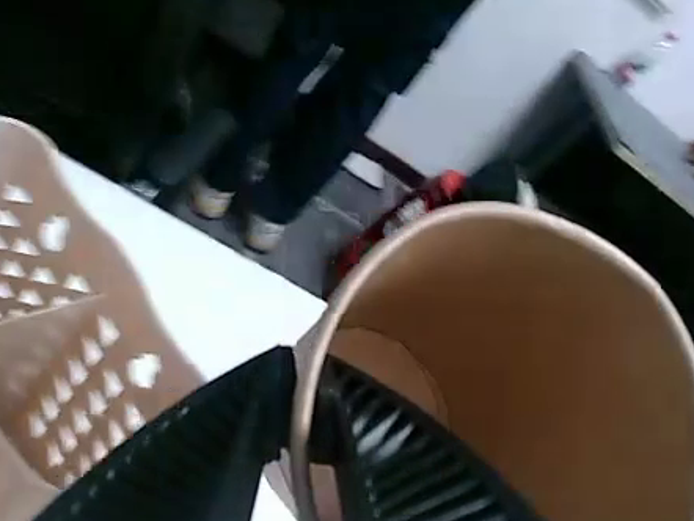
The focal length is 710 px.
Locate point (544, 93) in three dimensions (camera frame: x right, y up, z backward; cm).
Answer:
(60.8, 51.7, -222.0)

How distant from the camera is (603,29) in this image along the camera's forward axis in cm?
208.2

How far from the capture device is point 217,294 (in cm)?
51.2

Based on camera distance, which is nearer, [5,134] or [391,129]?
[5,134]

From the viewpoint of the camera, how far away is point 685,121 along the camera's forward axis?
228.2cm

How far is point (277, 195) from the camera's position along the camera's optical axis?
1585 millimetres

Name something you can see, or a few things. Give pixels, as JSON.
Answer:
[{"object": "paper cup", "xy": [539, 360]}]

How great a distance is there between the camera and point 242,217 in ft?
5.598

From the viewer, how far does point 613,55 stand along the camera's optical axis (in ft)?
7.018

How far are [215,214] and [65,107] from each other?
3.277ft

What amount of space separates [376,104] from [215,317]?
98.6 centimetres

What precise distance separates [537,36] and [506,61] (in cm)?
11.1

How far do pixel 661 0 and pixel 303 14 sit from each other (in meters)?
1.299

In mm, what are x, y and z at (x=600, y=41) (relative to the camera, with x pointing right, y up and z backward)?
(741, 641, -2108)

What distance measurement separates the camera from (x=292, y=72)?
130.3 cm

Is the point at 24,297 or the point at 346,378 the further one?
the point at 24,297

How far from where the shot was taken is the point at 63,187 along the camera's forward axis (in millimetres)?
283

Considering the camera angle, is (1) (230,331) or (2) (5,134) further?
(1) (230,331)
